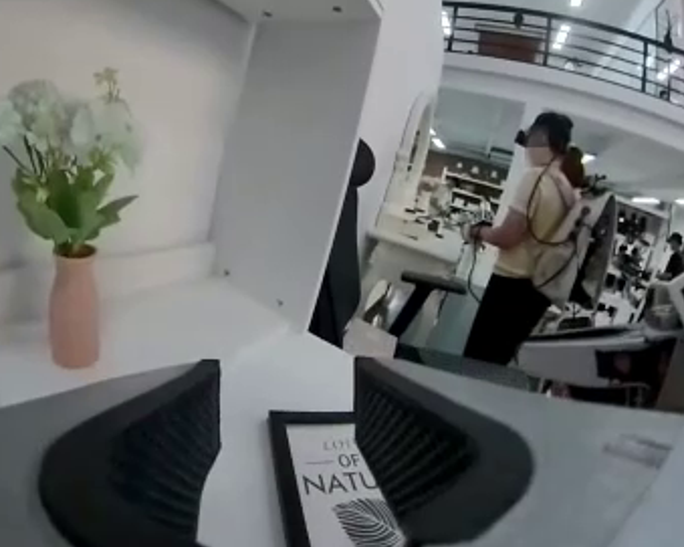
Question: Report the depth value at the spot at pixel (81,174).
1. 3.9 centimetres
2. 17.4 centimetres
3. 36.4 centimetres
4. 8.3 centimetres
Answer: 2

Question: Distance between the spot at pixel (45,386) and the spot at pixel (168,485) please
1. 46.8 centimetres
2. 10.2 centimetres
3. 17.0 centimetres
4. 28.2 centimetres
Answer: 4

Question: Is it the spot at pixel (396,134) or the spot at pixel (245,354) that's closer to the camera?
1. the spot at pixel (245,354)
2. the spot at pixel (396,134)
Answer: 1

